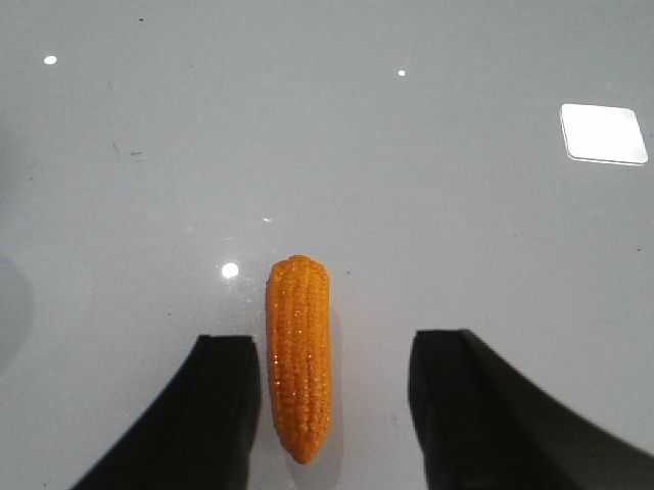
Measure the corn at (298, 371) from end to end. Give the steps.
Actual size ~ 13.6 cm
Endpoints: (296, 255), (301, 462)
Size in pixels = sqrt((301 - 296)**2 + (462 - 255)**2) = 207 px
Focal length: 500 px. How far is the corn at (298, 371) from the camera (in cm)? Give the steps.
Depth = focal length * actual size / size in pixels = 500 * 13.6 / 207 = 32.9 cm
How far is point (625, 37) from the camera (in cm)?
58.1
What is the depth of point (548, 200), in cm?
44.3
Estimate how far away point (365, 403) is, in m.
0.34
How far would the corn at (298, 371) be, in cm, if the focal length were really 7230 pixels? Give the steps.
Depth = focal length * actual size / size in pixels = 7230 * 13.6 / 207 = 475.0 cm
